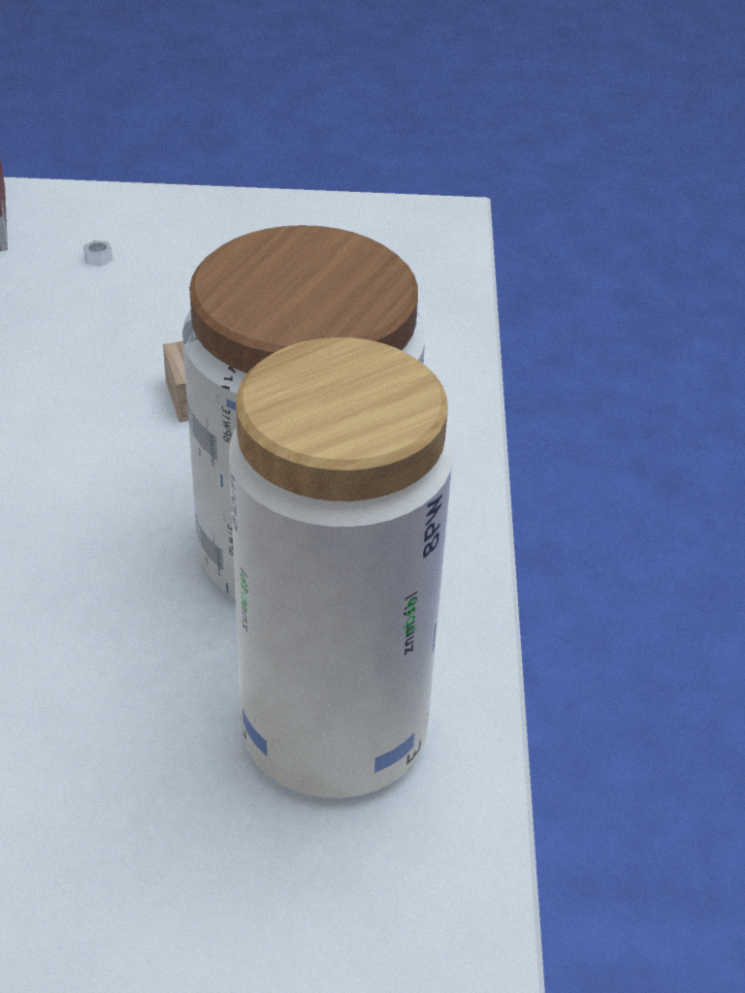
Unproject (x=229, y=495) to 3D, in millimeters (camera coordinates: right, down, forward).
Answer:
(-50, -1, 496)

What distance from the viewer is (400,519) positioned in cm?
38.7

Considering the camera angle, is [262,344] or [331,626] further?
[262,344]

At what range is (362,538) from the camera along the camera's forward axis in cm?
38.7

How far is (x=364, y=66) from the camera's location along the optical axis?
265.8cm

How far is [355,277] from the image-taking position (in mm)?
480

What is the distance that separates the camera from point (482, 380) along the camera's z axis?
2.119ft

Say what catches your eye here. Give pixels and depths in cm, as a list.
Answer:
- jar (338, 560): 39.1 cm

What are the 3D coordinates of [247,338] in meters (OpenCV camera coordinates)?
(-0.040, -0.050, 0.452)

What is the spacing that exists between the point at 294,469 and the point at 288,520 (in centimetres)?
1.7

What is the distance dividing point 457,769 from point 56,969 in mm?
145

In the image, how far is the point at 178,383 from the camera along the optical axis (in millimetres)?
603

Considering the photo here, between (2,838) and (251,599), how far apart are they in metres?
0.121

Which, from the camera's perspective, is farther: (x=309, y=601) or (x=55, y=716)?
(x=55, y=716)

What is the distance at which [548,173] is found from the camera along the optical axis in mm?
2378

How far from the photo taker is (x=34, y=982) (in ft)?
1.374

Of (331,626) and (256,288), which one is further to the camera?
(256,288)
